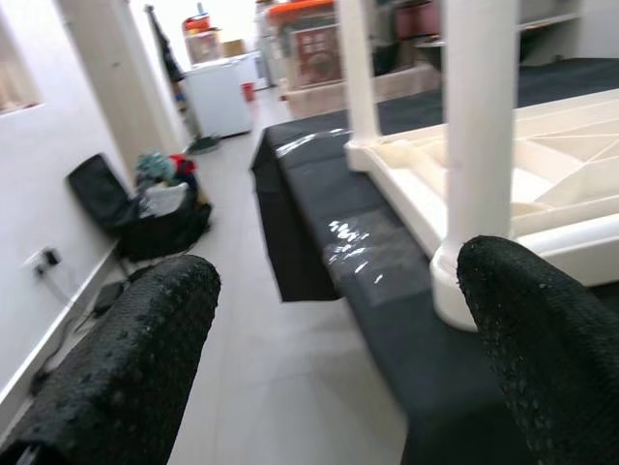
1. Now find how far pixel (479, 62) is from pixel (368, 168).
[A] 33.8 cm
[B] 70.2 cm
A
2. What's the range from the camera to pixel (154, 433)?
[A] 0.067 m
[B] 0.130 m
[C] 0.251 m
A
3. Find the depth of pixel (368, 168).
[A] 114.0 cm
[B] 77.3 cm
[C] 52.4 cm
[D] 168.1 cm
C
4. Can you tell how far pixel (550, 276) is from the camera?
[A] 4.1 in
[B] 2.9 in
B
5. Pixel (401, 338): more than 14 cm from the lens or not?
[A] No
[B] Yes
B
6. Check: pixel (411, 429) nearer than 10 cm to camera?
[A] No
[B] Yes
A
